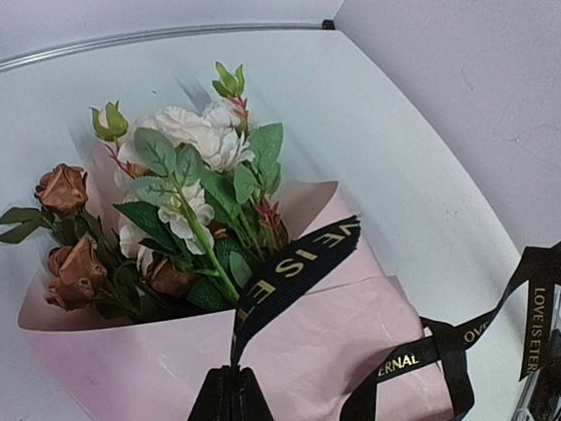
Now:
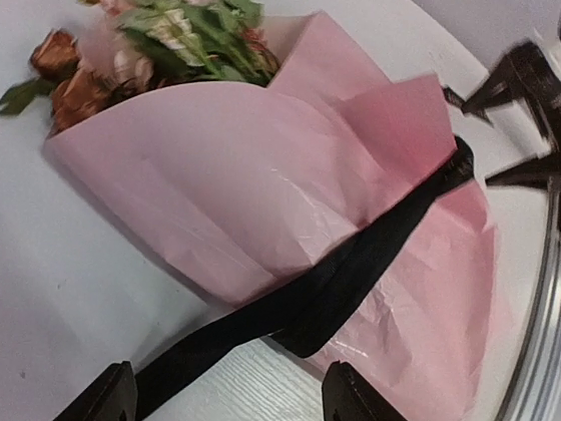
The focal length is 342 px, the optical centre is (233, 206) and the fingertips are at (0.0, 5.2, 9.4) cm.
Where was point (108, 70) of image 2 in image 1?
[113, 236]
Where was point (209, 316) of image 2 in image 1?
out of view
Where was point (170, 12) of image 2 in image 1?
[185, 189]
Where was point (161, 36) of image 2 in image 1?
[172, 218]
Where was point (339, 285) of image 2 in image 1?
out of view
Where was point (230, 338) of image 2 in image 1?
out of view
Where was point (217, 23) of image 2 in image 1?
[232, 194]
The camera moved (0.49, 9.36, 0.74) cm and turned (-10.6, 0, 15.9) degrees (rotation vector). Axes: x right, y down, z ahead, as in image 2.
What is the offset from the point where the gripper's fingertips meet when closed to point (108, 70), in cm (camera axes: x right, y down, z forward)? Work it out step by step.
In image 1: (113, 236)
Lens distortion: too large to triangulate
Estimated depth ≈ 20.9 cm
Right of the camera ≈ -8.5 cm
Down from the camera ≈ -9.2 cm
From the fingertips = (right, down, depth) - fingertips = (-8.5, -9.2, 20.9) - (0.0, 5.2, 9.4) = (-8.5, -14.4, 11.5) cm
Would the fingertips close on that exact spot? no
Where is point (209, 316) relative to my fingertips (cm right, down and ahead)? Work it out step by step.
In image 1: out of view, so can't triangulate
Estimated depth ≈ 20.7 cm
Right of the camera ≈ -1.5 cm
Down from the camera ≈ 7.0 cm
From the fingertips = (right, down, depth) - fingertips = (-1.5, 7.0, 20.7) - (0.0, 5.2, 9.4) = (-1.5, 1.8, 11.3) cm
Would the fingertips close on that exact spot? no
